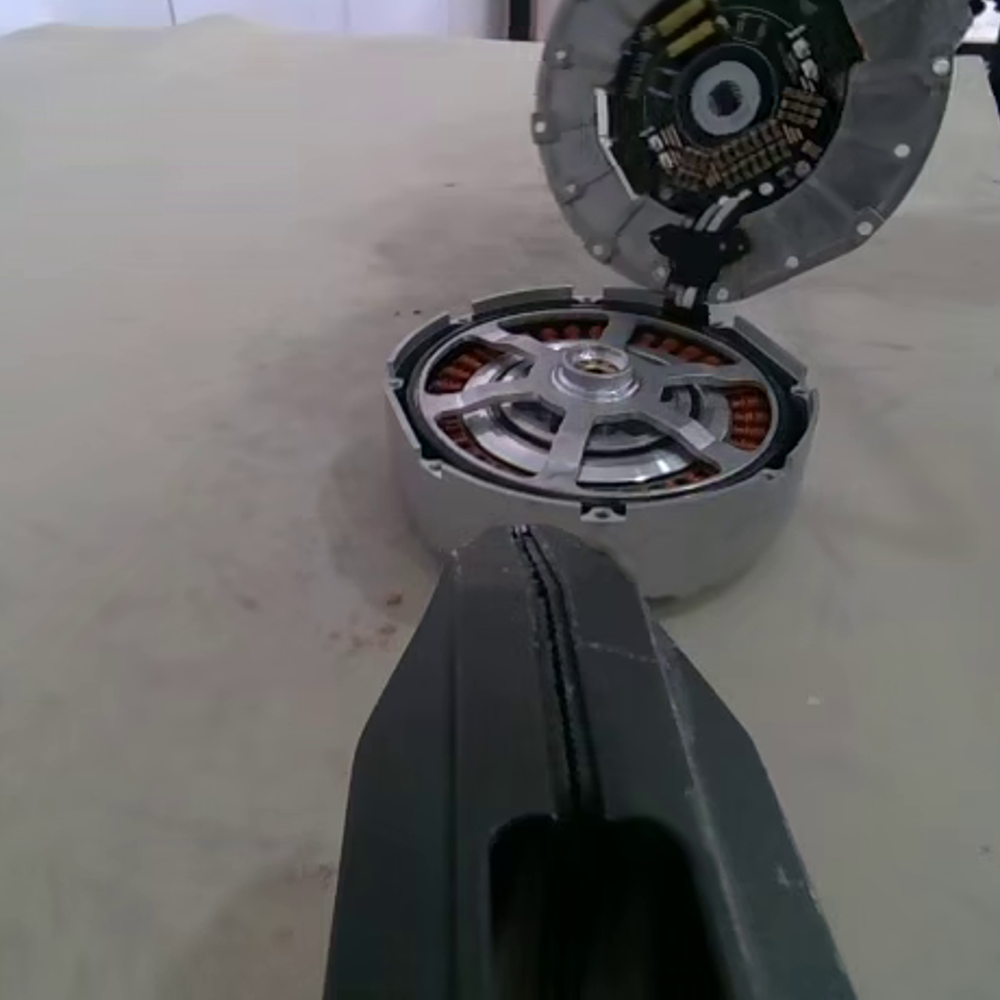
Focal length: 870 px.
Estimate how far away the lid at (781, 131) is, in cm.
19.1
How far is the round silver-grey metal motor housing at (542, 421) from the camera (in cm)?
18.7
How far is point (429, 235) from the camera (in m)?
0.34
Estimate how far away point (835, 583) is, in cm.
17.9
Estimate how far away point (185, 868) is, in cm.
13.3
